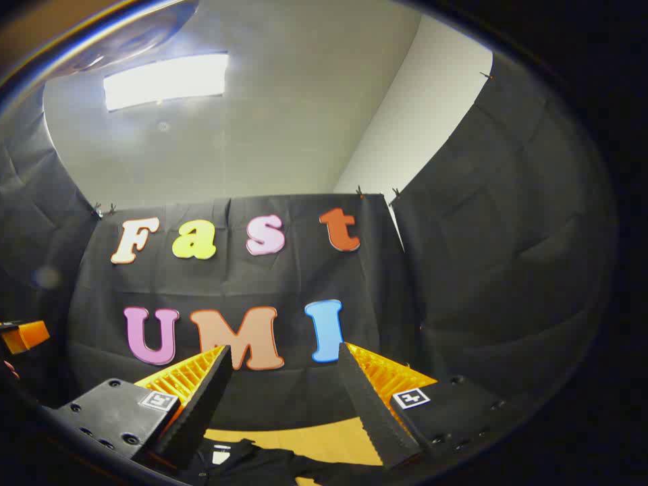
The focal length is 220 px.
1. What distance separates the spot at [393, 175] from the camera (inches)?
71.0
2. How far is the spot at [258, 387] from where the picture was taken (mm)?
641
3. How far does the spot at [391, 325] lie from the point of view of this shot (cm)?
93.1
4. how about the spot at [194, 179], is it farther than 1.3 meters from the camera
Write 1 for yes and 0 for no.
1
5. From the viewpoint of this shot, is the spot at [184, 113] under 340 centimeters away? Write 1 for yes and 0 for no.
1
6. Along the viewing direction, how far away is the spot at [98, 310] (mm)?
577
